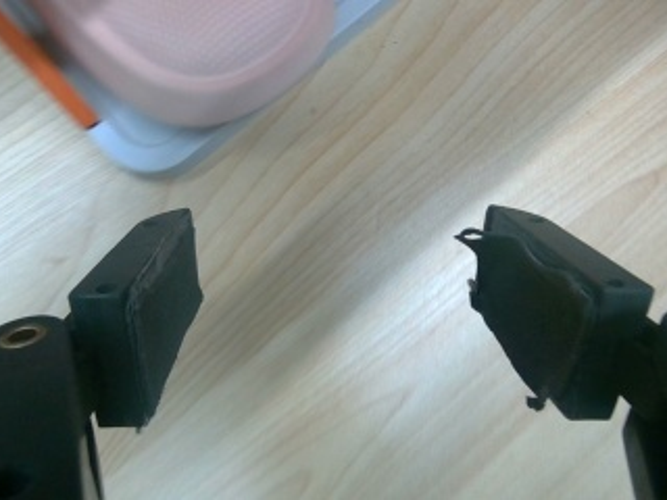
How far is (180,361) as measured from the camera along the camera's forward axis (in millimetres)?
169

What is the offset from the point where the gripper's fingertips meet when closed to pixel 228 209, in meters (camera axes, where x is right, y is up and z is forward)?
(-0.040, 0.011, 0.069)

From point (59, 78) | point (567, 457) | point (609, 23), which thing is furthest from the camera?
point (609, 23)

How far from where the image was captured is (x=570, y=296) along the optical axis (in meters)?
0.079

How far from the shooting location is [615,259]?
0.197 metres

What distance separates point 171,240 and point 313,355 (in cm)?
9.7

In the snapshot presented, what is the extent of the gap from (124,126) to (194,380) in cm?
10.1

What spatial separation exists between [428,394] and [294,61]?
0.448 ft

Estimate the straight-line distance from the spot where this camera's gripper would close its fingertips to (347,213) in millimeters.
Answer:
76

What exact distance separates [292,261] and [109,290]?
10.8 cm

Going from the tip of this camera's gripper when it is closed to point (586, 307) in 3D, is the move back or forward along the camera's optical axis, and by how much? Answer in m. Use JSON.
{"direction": "back", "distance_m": 0.033}

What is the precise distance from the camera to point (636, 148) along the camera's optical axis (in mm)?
203

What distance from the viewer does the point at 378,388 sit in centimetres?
17.8

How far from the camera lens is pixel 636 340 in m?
0.075

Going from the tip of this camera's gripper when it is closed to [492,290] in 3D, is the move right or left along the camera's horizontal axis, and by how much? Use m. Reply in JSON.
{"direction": "right", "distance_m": 0.038}

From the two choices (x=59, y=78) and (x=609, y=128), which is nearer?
(x=59, y=78)

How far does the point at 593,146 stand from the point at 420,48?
0.086 meters

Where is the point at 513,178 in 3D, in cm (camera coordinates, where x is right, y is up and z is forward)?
(7.5, 3.0, 19.4)

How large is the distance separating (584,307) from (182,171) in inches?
5.79

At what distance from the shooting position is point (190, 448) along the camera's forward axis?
0.547 ft

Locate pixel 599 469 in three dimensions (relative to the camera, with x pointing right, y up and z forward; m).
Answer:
(0.107, -0.089, 0.188)

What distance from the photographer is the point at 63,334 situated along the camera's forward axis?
2.70 inches

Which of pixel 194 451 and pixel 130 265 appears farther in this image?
pixel 194 451

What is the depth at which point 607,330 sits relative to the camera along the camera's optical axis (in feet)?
0.246

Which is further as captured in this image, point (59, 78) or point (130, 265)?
point (59, 78)

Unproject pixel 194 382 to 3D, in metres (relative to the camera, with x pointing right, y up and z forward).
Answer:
(-0.053, -0.050, 0.169)

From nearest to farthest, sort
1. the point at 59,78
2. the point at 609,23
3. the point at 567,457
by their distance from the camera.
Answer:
the point at 59,78
the point at 567,457
the point at 609,23
